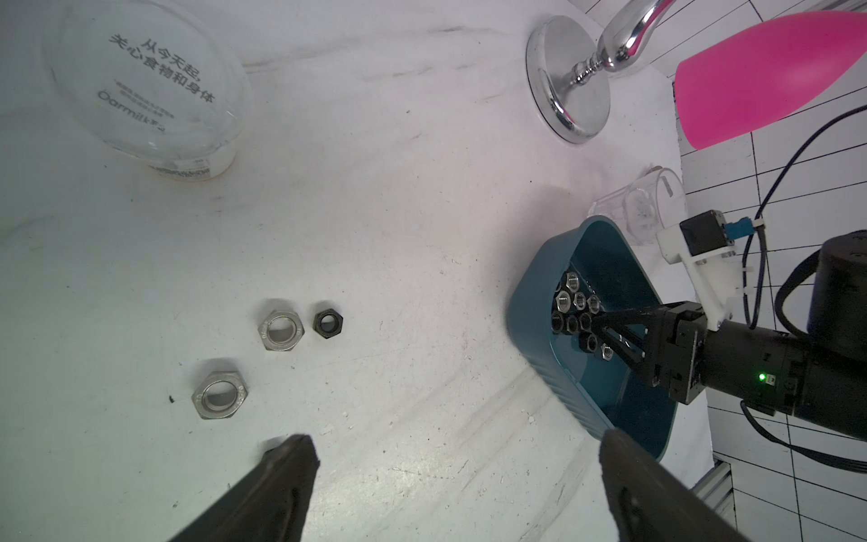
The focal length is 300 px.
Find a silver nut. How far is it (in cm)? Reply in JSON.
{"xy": [221, 394], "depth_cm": 18.3}
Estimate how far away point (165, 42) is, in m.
0.138
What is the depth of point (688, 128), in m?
0.284
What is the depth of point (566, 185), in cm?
38.9
